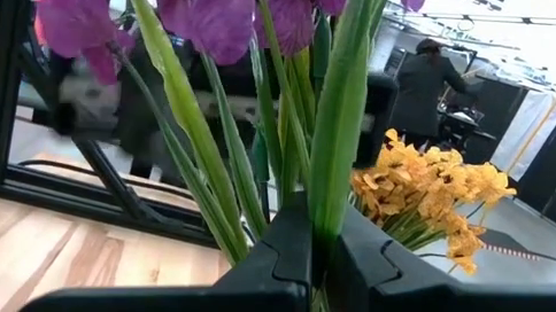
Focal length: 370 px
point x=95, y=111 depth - 0.193 m
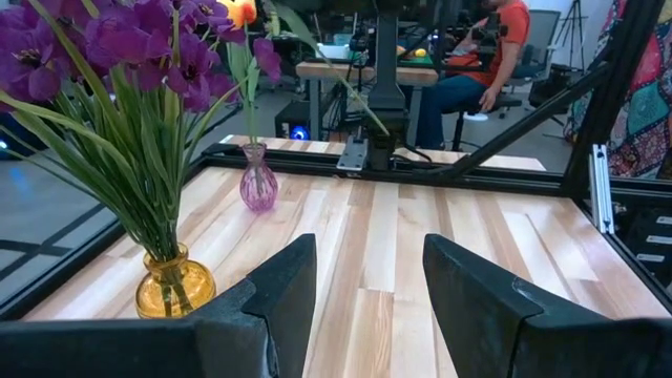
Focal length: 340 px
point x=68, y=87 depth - 0.184 m
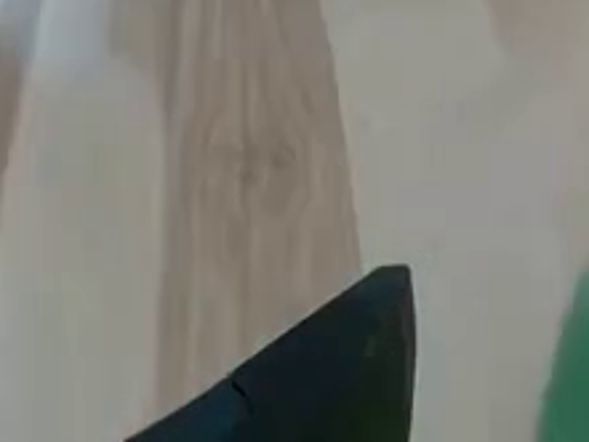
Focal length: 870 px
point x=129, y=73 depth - 0.271 m
